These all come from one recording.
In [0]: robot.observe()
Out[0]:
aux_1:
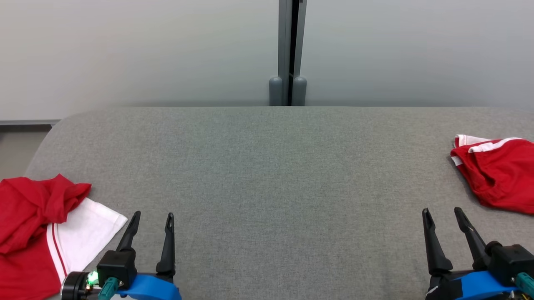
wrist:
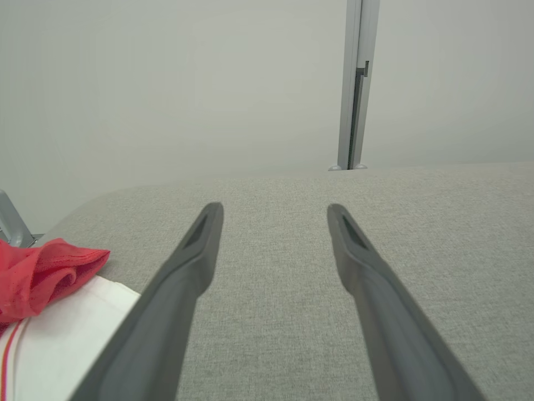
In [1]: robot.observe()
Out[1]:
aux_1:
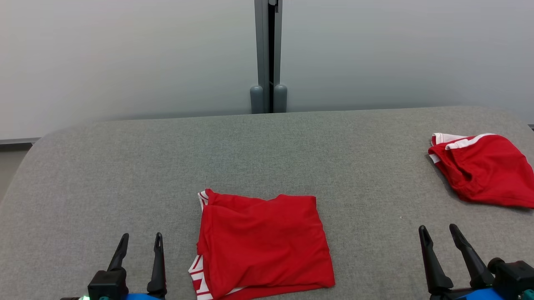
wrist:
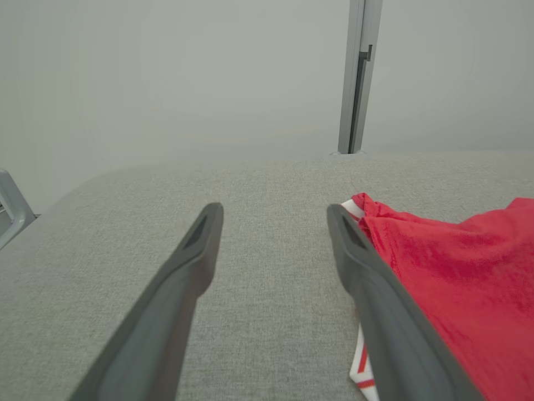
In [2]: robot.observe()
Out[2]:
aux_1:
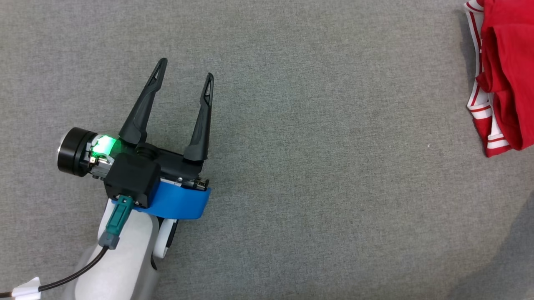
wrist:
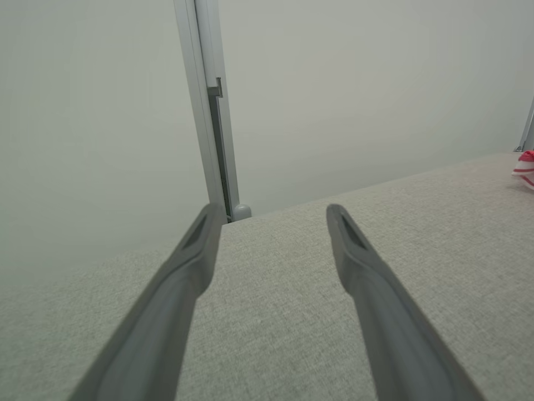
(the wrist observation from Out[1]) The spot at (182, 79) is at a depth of sixty-five centimetres.
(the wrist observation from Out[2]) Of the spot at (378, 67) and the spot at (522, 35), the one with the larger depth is the spot at (522, 35).
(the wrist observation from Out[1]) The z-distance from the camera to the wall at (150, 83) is sixty-six centimetres.
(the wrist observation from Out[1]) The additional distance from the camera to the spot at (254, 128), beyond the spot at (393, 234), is fifty-one centimetres.
